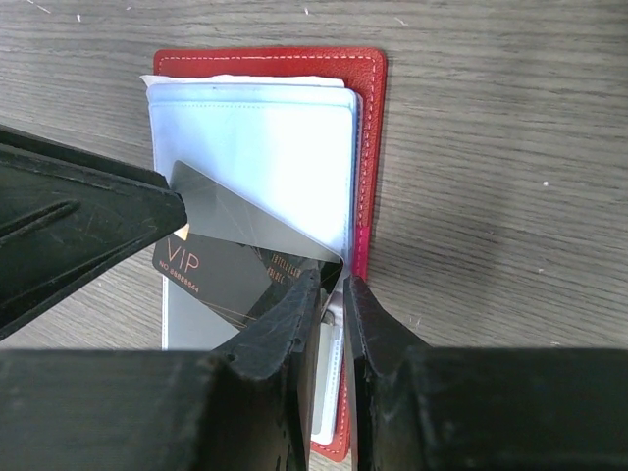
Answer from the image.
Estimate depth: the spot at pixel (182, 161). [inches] Roughly 7.1 inches.
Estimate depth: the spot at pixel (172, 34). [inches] Roughly 7.1 inches.
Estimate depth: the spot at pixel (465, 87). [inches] Roughly 4.9 inches.
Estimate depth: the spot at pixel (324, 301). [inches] Roughly 6.1 inches.
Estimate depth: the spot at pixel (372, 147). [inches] Roughly 5.5 inches.
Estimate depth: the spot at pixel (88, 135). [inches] Roughly 8.8 inches.
